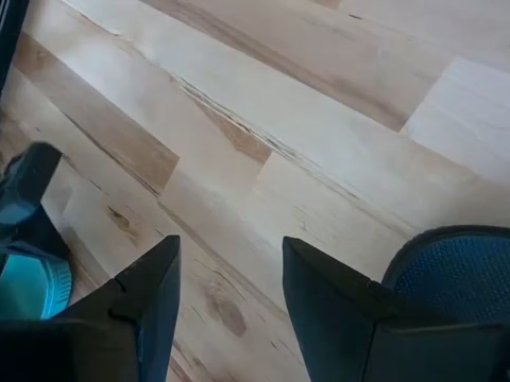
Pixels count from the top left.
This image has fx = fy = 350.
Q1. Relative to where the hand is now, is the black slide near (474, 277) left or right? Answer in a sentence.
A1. The lateral correction needed for the black slide near (474, 277) is to the right.

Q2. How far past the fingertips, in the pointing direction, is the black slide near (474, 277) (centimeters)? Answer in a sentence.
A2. In the gripper's forward direction, the gap from the tips to the black slide near (474, 277) measures 2.2 centimeters.

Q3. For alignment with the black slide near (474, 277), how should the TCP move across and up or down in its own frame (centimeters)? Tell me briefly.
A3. It's 9.9 centimeters right and 2.4 centimeters down.

